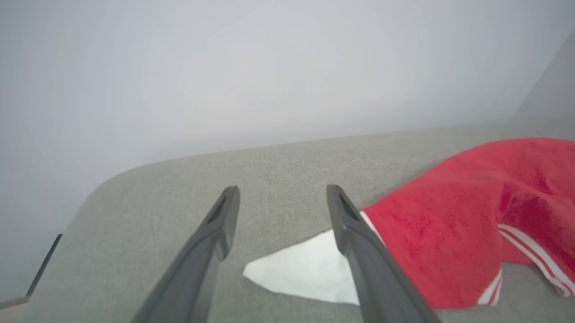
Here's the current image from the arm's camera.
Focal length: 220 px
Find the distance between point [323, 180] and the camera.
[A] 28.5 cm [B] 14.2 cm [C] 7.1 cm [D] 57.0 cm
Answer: [A]
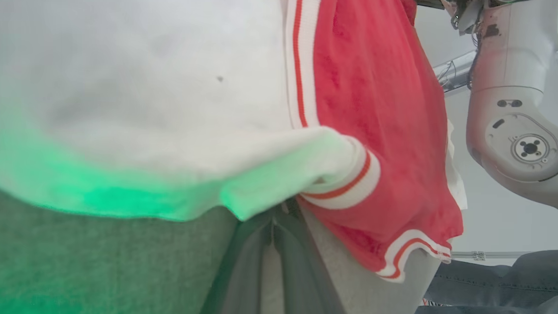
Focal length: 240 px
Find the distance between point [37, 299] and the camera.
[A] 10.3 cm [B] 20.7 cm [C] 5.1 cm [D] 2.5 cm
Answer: [C]
